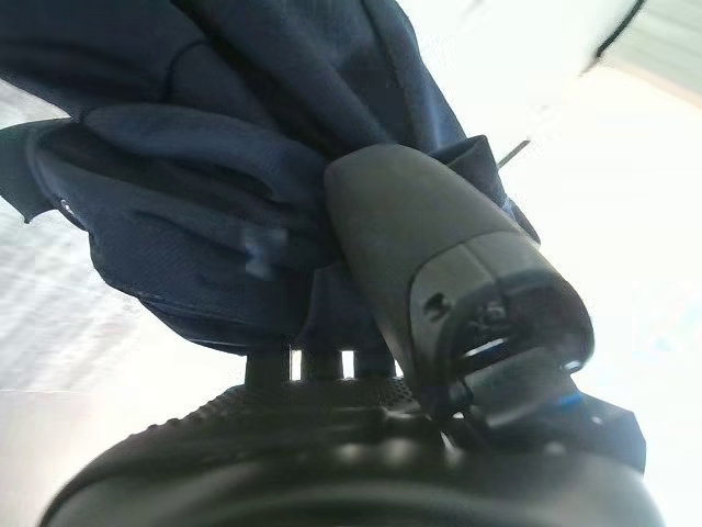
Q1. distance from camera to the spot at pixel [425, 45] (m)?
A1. 1.35 meters from the camera.

